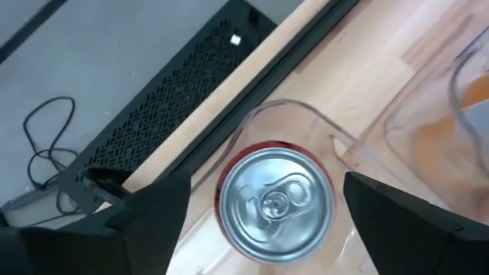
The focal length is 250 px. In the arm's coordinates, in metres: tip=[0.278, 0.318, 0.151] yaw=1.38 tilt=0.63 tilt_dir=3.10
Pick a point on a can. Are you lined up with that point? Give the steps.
Can: at (273, 198)
Going straight down, the gripper lands at: (269, 183)
Gap right in the image ≈ 0.002 m
Gap up in the image ≈ -0.007 m
Image right, in the arm's axes = (cos(yaw), sin(yaw)) = (cos(1.38), sin(1.38)) = (0.190, 0.982)
Image up, in the arm's axes = (-sin(yaw), cos(yaw)) = (-0.982, 0.190)
Move = gap right · image right + gap up · image up = 0.002 · (0.190, 0.982) + (-0.007) · (-0.982, 0.190) = (0.007, 0.001) m
Goal = tip + move = (0.278, 0.318) + (0.007, 0.001) = (0.285, 0.319) m
Distance to move = √(0.007² + 0.001²) = 0.007 m
Lined up (within 0.02 m)? 0.007 < 0.02, so yes
